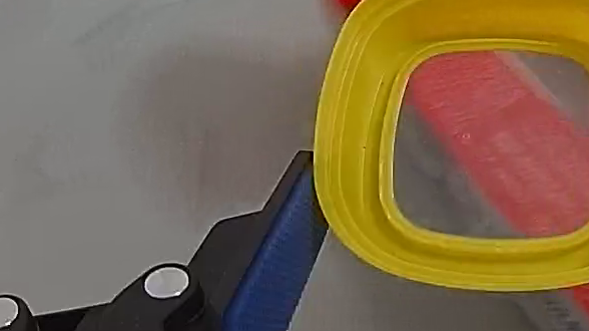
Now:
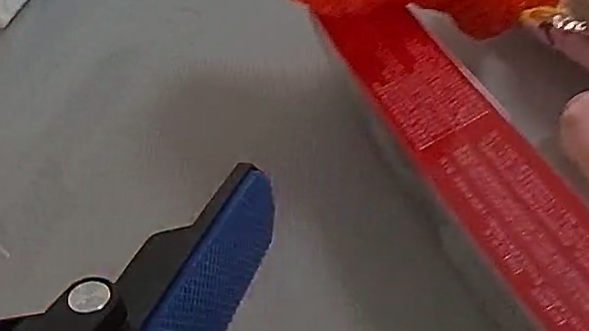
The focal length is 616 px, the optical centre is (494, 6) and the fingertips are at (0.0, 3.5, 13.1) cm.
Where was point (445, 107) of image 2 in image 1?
[479, 87]
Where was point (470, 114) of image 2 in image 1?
[506, 95]
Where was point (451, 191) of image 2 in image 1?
[490, 180]
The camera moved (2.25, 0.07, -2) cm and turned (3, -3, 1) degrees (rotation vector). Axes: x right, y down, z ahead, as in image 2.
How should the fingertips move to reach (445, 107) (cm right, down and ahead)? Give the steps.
In image 1: (479, 87)
Lens distortion: small
Without the rotation = (479, 87) rotated by (-3, 3, -1) degrees = (513, 120)
Disparity in x = 513 - 445 = 68 px
Pixels from centre = 513 - 494 = 19 px
Depth = (focal length · move right - pixels from centre · move ahead) / disparity = (616 · 2.25 - 19 · (-2)) / 68 = (1386 - (-38)) / 68 = 1424 / 68 = 20.9 cm
Right of the camera = (x - centre x) · depth / focal length = (445 - 494) · 20.9 / 616 = -1.7 cm
Down from the camera = (y - centre y) · depth / focal length = (107 - 6) · 20.9 / 616 = 3.4 cm
From the fingertips = (right, down, depth) - fingertips = (-1.7, 3.4, 20.9) - (0.0, 3.5, 13.1) = (-1.7, -0.1, 7.8) cm
If I closed now, would that point be between the fingertips? no
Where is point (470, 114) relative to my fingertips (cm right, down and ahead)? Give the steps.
In image 1: (506, 95)
Lens distortion: small
Without the rotation = (506, 95) rotated by (-3, 3, -1) degrees = (540, 128)
Disparity in x = 540 - 470 = 70 px
Pixels from centre = 540 - 494 = 46 px
Depth = (focal length · move right - pixels from centre · move ahead) / disparity = (616 · 2.25 - 46 · (-2)) / 70 = (1386 - (-92)) / 70 = 1478 / 70 = 21.1 cm
Right of the camera = (x - centre x) · depth / focal length = (470 - 494) · 21.1 / 616 = -0.8 cm
Down from the camera = (y - centre y) · depth / focal length = (114 - 6) · 21.1 / 616 = 3.7 cm
From the fingertips = (right, down, depth) - fingertips = (-0.8, 3.7, 21.1) - (0.0, 3.5, 13.1) = (-0.8, 0.2, 8.0) cm
If I closed now, would that point be between the fingertips? no
